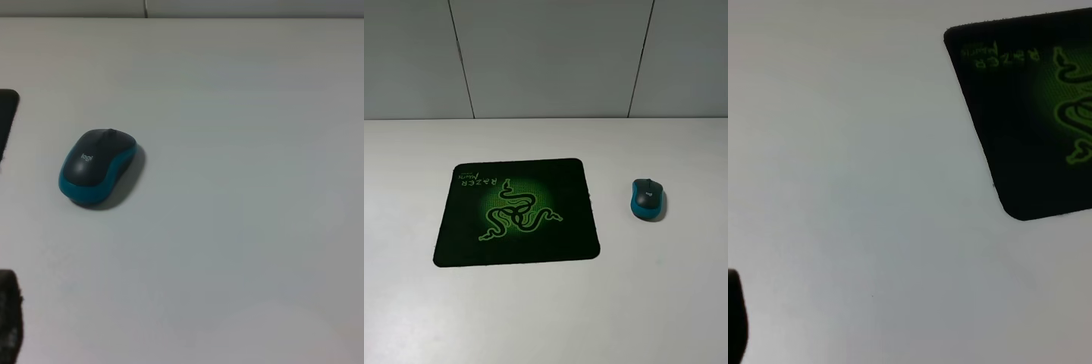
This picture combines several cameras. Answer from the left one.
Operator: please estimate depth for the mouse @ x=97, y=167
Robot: ~44.3 centimeters
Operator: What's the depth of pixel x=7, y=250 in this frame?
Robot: ~42.8 centimeters
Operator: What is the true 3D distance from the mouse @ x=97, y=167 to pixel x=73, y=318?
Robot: ~13.9 centimeters
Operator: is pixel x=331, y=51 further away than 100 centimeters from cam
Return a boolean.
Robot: false
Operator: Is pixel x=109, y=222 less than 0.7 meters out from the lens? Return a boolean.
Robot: true
